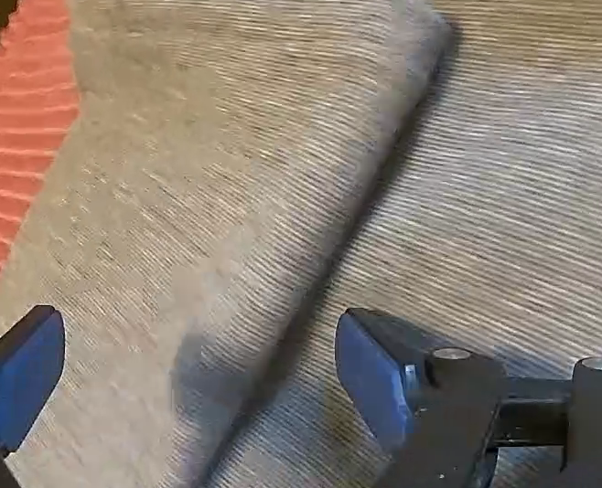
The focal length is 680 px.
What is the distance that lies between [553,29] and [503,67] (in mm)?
14

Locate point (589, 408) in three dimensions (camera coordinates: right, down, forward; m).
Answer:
(0.038, 0.022, 0.081)

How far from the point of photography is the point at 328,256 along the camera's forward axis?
15.5 centimetres

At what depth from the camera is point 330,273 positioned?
15.8cm

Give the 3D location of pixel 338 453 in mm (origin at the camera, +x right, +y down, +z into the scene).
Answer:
(9, 44, 140)

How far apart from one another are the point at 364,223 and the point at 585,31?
0.216ft

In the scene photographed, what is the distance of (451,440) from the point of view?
7.7 cm

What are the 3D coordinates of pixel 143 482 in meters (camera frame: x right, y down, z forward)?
(-0.039, 0.062, 0.164)

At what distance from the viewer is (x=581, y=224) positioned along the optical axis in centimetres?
12.2

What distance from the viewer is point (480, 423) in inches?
3.15

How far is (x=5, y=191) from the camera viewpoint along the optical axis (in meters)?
0.30

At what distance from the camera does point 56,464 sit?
0.624 feet

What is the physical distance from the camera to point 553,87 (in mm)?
135

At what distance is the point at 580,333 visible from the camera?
0.12 metres
